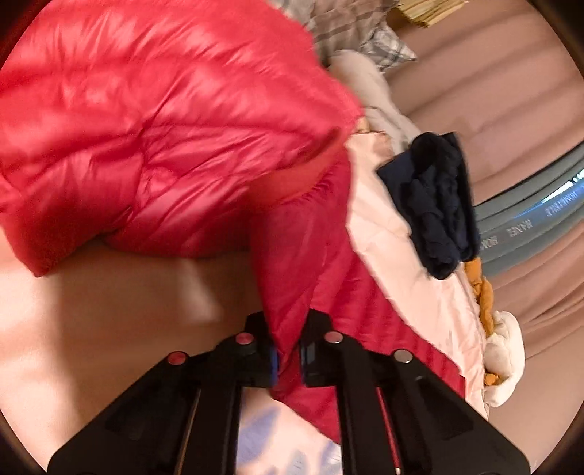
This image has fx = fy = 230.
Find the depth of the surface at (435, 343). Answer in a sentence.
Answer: The surface at (435, 343) is at a depth of 0.327 m.
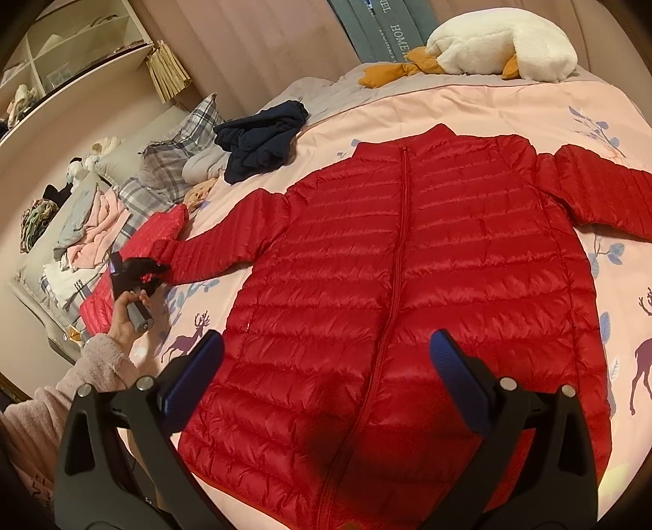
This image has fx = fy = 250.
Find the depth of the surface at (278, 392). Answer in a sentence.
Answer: The surface at (278, 392) is at a depth of 0.194 m.
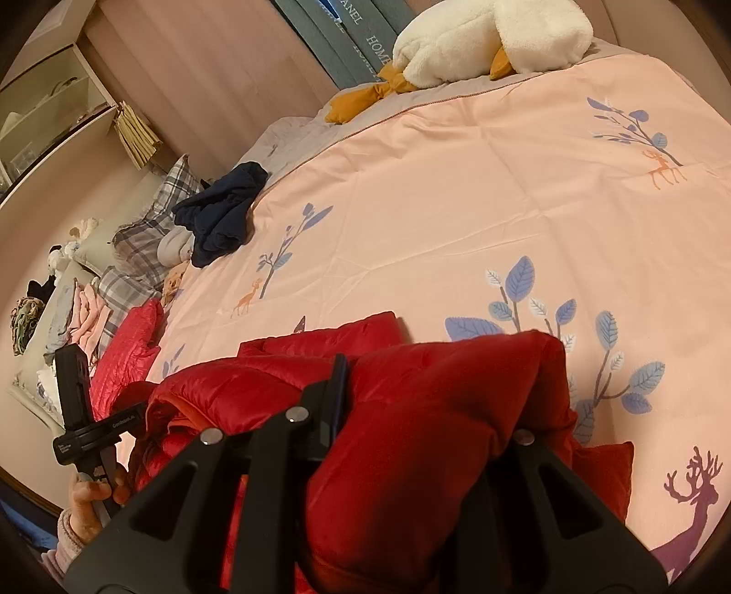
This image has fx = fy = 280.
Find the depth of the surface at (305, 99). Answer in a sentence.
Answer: The surface at (305, 99) is at a depth of 1.038 m.
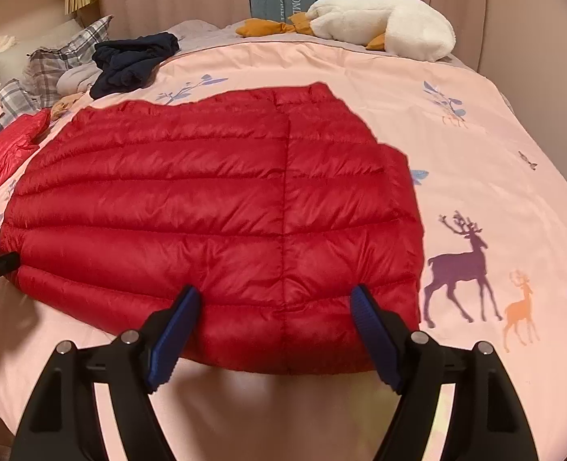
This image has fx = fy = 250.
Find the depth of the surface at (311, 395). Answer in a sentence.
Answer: The surface at (311, 395) is at a depth of 0.119 m.
